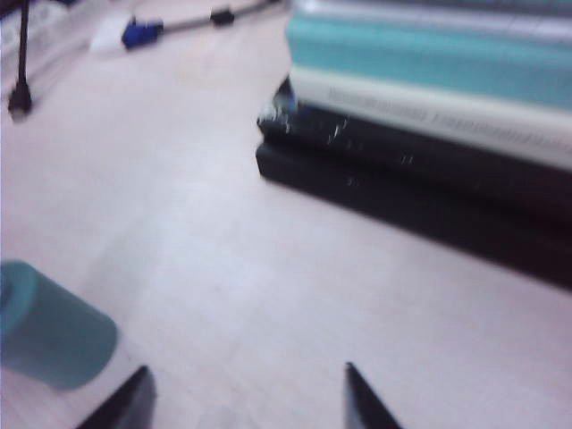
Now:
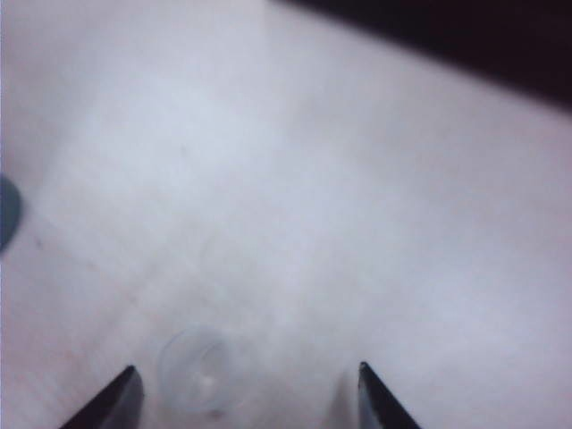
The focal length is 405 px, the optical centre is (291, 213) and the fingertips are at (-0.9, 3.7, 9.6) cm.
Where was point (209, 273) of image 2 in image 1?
[235, 370]
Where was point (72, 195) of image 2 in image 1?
[149, 324]
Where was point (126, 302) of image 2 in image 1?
[184, 392]
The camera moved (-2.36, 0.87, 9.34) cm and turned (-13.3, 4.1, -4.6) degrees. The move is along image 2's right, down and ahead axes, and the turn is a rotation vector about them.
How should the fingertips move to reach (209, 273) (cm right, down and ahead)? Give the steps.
Same point in image 1: (235, 370)
Lens distortion: small
Without the rotation = (235, 370) rotated by (13.3, -4.1, 4.6) degrees = (201, 265)
Parallax in x = 201 − 209 = -8 px, too small to triangulate
Depth ≈ 14.0 cm
Right of the camera = (x − centre x) × depth / focal length = (209 − 291) × 14.0 / 405 = -2.8 cm
Down from the camera = (y − centre y) × depth / focal length = (273 − 213) × 14.0 / 405 = 2.1 cm
Offset = (right, down, depth) − fingertips = (-2.8, 2.1, 14.0) − (-0.9, 3.7, 9.6) = (-1.9, -1.6, 4.4) cm
Between the fingers? no
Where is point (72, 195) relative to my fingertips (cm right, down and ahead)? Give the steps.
Same point in image 1: (149, 324)
Lens distortion: small
Without the rotation = (149, 324) rotated by (13.3, -4.1, 4.6) degrees = (116, 216)
Parallax in x = 116 − 72 = 44 px
Pixels from centre = 116 − 291 = -175 px
Depth = (focal length × move right − pixels from centre × move ahead) / parallax = (405 × (-2.36) − (-175) × 9.34) / 44 = (-955.8 − (-1634.5)) / 44 = 678.7 / 44 = 15.4 cm
Right of the camera = (x − centre x) × depth / focal length = (72 − 291) × 15.4 / 405 = -8.3 cm
Down from the camera = (y − centre y) × depth / focal length = (195 − 213) × 15.4 / 405 = -0.7 cm
Offset = (right, down, depth) − fingertips = (-8.3, -0.7, 15.4) − (-0.9, 3.7, 9.6) = (-7.4, -4.4, 5.8) cm
Between the fingers? no
